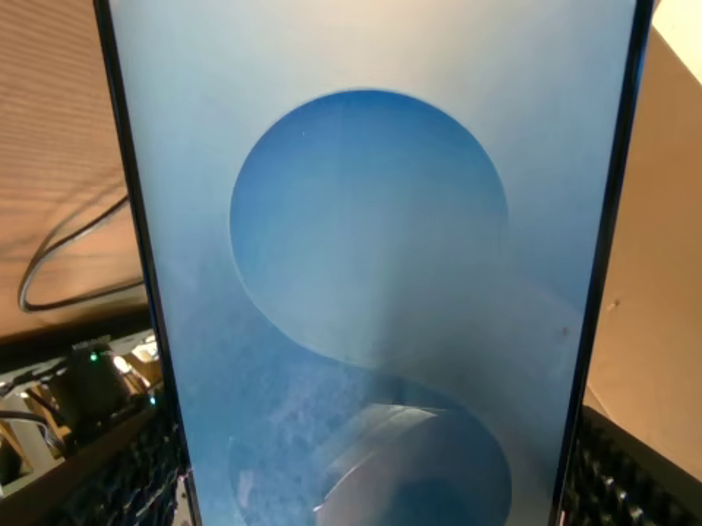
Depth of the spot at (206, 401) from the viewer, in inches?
3.3 in

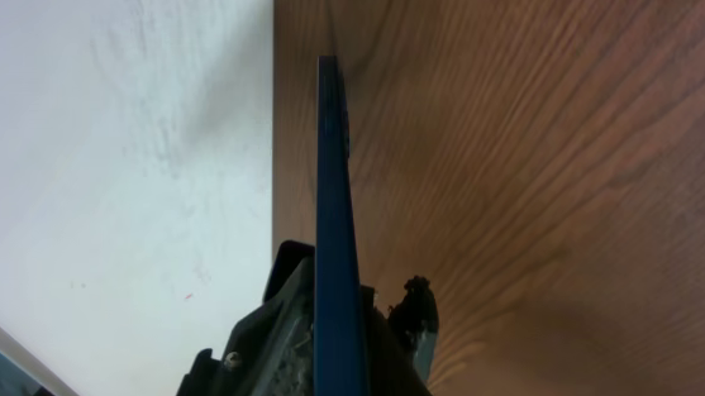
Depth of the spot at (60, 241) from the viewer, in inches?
14.5 in

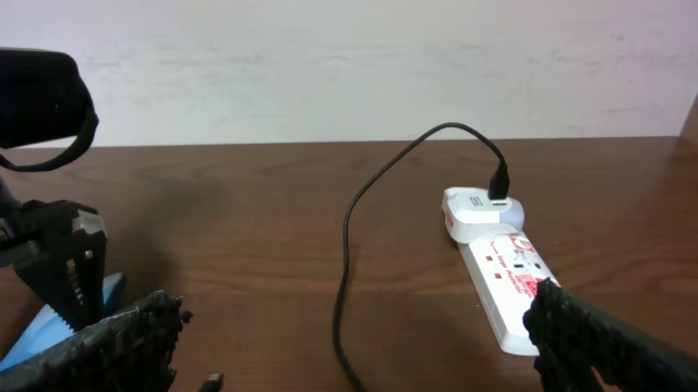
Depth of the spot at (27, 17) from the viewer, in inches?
20.3 in

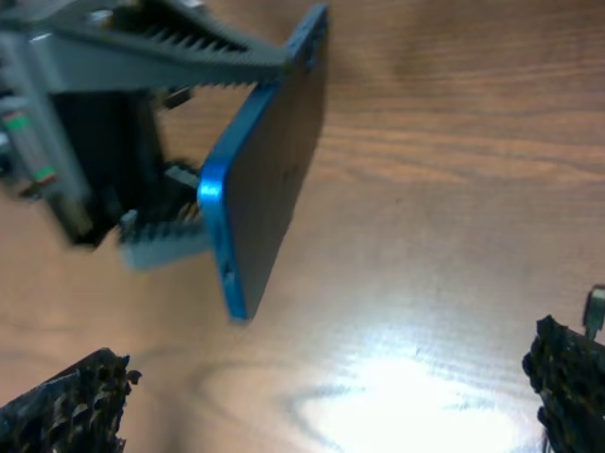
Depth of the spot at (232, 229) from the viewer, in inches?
4.8 in

